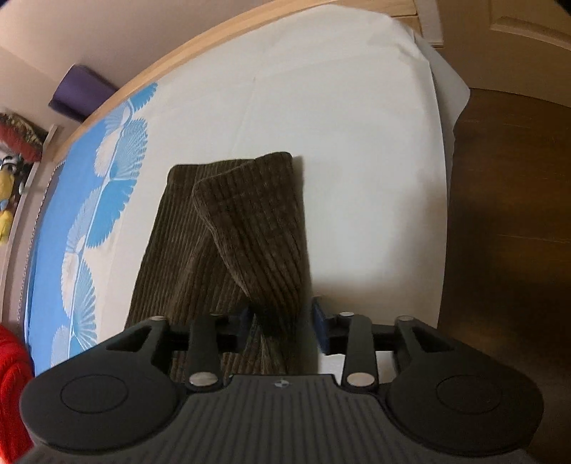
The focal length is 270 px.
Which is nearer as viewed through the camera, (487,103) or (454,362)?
(454,362)

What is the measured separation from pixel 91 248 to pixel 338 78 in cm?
47.0

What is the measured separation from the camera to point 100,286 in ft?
1.12

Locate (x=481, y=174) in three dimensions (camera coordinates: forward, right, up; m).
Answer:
(0.528, 0.508, 0.175)

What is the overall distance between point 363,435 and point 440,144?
177 millimetres

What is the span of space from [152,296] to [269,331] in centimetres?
11.5

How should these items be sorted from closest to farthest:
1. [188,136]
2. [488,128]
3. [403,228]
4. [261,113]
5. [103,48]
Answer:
[403,228] < [261,113] < [188,136] < [488,128] < [103,48]

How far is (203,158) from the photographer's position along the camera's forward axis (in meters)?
0.27

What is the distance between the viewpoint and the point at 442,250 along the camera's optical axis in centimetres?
13.5

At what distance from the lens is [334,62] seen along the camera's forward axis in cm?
20.8

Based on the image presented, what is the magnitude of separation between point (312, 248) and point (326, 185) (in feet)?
0.16

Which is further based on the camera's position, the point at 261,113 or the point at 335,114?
the point at 261,113

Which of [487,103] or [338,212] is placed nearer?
[338,212]

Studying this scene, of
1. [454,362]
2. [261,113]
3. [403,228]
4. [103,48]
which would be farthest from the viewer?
[103,48]

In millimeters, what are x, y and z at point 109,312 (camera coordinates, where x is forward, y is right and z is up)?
(310, -248, -99)

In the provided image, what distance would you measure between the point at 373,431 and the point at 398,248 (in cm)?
12.4

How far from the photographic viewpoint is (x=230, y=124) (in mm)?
262

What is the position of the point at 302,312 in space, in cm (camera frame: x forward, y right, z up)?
(14.8, 1.0, -4.0)

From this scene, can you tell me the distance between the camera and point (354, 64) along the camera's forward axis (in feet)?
0.65

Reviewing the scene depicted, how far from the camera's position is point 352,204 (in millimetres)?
170

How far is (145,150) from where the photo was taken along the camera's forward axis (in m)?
0.37

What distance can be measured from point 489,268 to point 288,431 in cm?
63.0

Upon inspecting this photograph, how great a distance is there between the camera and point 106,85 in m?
0.84
